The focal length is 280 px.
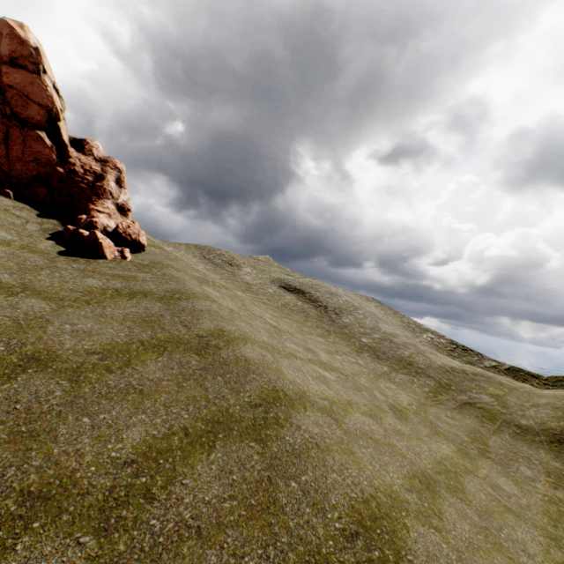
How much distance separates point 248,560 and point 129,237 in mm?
13097

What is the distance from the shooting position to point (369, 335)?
85.5ft

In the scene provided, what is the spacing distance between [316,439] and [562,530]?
9.99 m

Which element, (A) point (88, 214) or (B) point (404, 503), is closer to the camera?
(B) point (404, 503)

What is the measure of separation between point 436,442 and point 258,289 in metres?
22.6

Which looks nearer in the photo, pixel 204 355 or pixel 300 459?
pixel 300 459

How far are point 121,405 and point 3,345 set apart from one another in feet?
10.1

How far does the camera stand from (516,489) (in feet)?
36.1

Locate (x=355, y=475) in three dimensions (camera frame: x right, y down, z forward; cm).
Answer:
(168, 441, 643)

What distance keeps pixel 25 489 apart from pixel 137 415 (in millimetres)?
1921

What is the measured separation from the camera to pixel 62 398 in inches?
226

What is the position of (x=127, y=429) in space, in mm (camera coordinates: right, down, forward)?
(-3085, 2944, 5625)

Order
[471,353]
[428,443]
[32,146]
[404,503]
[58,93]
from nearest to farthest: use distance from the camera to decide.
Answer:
[404,503], [428,443], [32,146], [58,93], [471,353]

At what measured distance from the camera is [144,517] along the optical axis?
4.43 metres

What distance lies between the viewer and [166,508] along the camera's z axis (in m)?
4.63

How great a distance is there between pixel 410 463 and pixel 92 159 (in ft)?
69.6

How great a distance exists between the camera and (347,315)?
3002 centimetres

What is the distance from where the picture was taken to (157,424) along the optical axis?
5930 millimetres

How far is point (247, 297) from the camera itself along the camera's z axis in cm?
2670

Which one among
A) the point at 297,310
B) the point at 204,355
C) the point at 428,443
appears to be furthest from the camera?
the point at 297,310

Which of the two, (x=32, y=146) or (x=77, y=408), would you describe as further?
(x=32, y=146)

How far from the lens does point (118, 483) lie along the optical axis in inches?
187

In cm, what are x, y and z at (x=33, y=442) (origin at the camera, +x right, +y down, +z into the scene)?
(-431, 278, 488)
